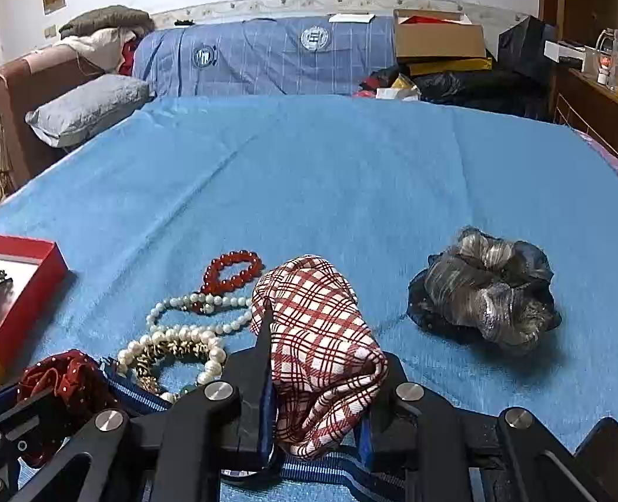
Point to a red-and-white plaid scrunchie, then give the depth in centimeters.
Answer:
(320, 344), 9.0 centimeters

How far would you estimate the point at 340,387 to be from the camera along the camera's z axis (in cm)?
8.5

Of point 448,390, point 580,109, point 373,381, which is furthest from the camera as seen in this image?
point 580,109

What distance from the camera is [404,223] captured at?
0.31 metres

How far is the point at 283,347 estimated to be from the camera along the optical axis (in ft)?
0.31

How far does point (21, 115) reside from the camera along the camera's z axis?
121.3 cm

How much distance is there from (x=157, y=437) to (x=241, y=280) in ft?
0.64

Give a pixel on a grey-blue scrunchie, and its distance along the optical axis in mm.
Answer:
(484,292), 176 mm

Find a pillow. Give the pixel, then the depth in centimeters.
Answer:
(85,110), 130.5 centimeters

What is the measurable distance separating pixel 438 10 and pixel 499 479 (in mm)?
1861

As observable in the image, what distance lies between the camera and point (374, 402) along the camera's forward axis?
8.2 centimetres

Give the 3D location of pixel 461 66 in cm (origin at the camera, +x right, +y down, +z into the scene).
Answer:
(54.2, -64.2, 107.4)

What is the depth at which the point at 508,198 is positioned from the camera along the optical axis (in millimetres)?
341

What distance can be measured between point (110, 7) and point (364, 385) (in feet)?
7.78

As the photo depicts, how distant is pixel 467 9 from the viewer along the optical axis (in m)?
1.32

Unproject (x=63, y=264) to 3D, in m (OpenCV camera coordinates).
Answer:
(-0.215, 0.015, 0.265)

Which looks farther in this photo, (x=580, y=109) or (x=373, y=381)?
(x=580, y=109)

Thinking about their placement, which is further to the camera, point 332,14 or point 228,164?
point 332,14

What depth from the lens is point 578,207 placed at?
327 millimetres

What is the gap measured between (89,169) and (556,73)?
54.18 inches
